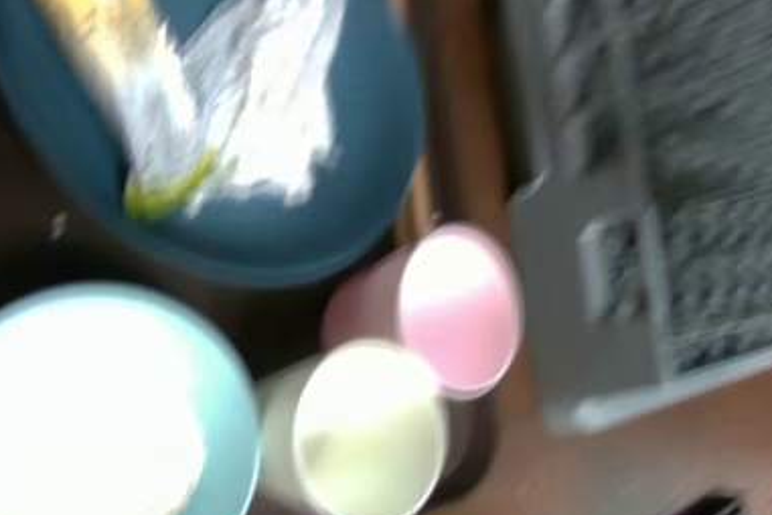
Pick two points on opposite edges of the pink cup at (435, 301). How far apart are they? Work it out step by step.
Physical size ≈ 8.3 cm
Edge pixels: (363, 272), (519, 335)
Size in pixels = √((519 - 363)² + (335 - 272)²) = 168 px
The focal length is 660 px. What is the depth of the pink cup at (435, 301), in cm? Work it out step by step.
Distance from the camera = focal length · physical size / size in pixels = 660 · 8.3 / 168 = 32.6 cm
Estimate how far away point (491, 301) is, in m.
0.325
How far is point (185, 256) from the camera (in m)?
0.283
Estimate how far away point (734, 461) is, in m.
0.652
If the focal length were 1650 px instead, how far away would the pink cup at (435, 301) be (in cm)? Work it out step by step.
Distance from the camera = focal length · physical size / size in pixels = 1650 · 8.3 / 168 = 81.5 cm
